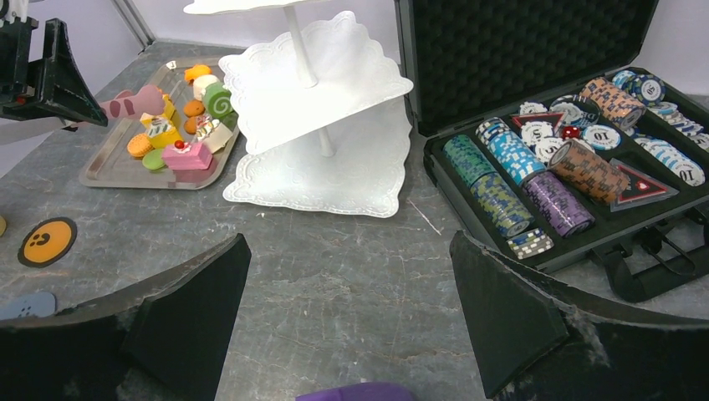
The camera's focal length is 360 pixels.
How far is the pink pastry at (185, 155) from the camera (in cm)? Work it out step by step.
Real size ≈ 7.2 cm
Endpoints: (162, 155), (211, 155)
Size in the image = 211 − 162 = 49 px
Depth = focal length × real size / size in the image = 360 × 7.2 / 49 = 52.9 cm
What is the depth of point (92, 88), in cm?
82.0
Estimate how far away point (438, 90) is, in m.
0.434
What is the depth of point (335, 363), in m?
0.375
